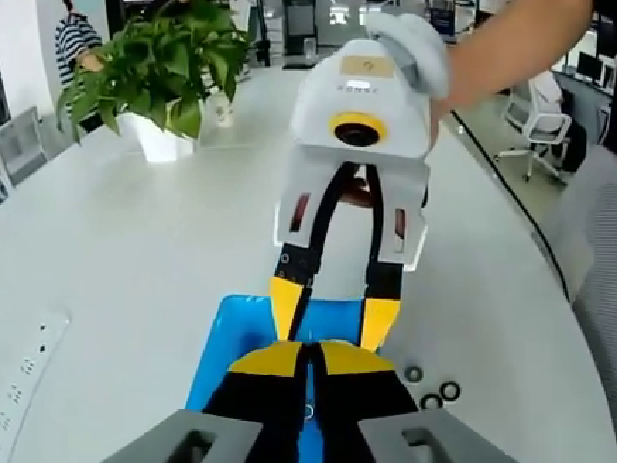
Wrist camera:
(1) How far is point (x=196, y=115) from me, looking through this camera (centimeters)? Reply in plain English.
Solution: The depth of point (x=196, y=115) is 46.3 cm.
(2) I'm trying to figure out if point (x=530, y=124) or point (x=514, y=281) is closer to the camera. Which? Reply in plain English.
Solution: Measured from the camera, the closer of point (x=530, y=124) and point (x=514, y=281) is point (x=514, y=281).
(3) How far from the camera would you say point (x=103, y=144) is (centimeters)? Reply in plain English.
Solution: Relative to the camera, point (x=103, y=144) sits at a depth of 72.6 cm.
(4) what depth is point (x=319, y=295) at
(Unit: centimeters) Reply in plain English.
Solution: Seen from the camera, point (x=319, y=295) lies at a depth of 29.1 cm.
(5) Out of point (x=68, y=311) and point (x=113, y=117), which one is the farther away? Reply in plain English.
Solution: In this photo, of point (x=68, y=311) and point (x=113, y=117), the more distant one is point (x=113, y=117).
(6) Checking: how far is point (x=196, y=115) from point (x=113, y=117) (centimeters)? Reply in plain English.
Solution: The distance separating point (x=196, y=115) and point (x=113, y=117) is roughly 17.6 cm.
